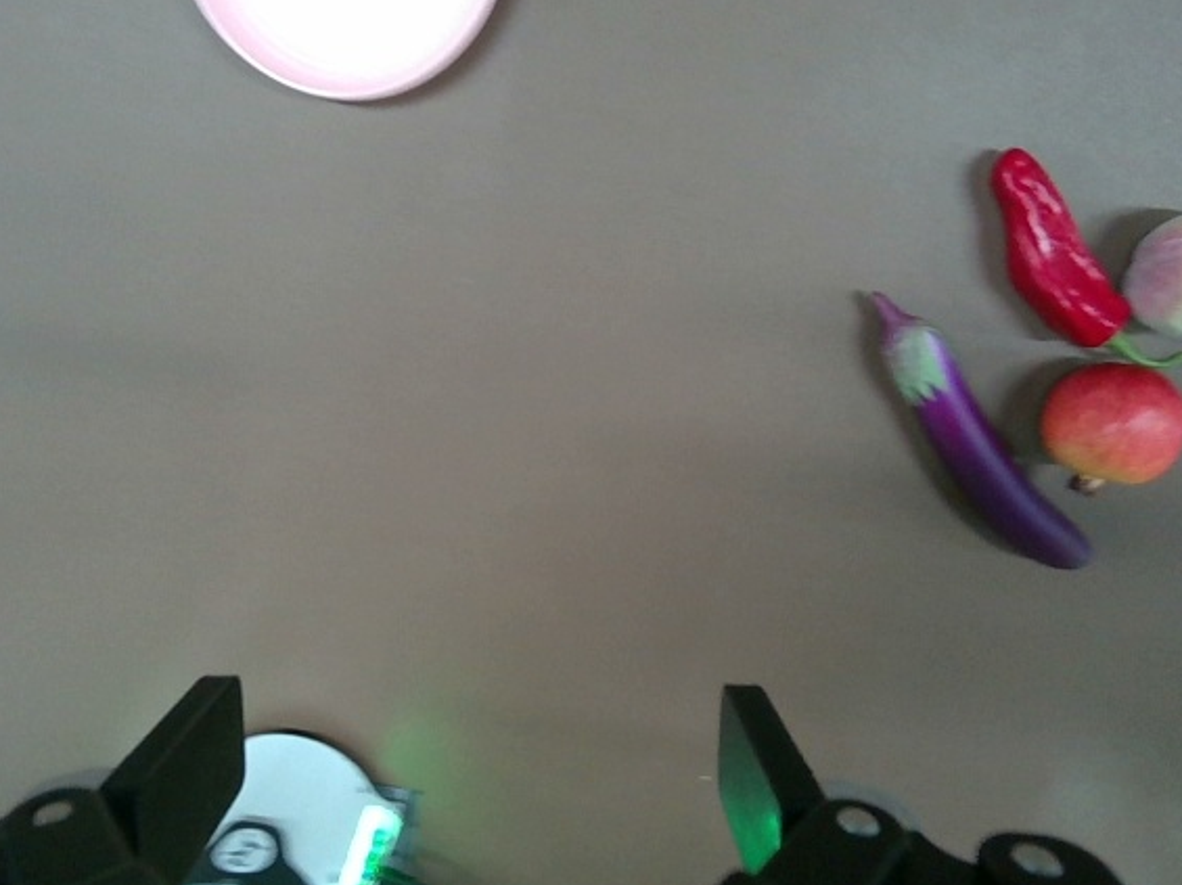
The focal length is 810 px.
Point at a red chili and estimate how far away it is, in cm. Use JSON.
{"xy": [1055, 268], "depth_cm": 49.4}
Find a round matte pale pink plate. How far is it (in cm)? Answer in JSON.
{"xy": [348, 5], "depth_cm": 49.5}
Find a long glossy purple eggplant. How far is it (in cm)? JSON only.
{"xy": [919, 360], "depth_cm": 51.7}
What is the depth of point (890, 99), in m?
0.50
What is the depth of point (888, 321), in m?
0.53
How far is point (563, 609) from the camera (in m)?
0.63
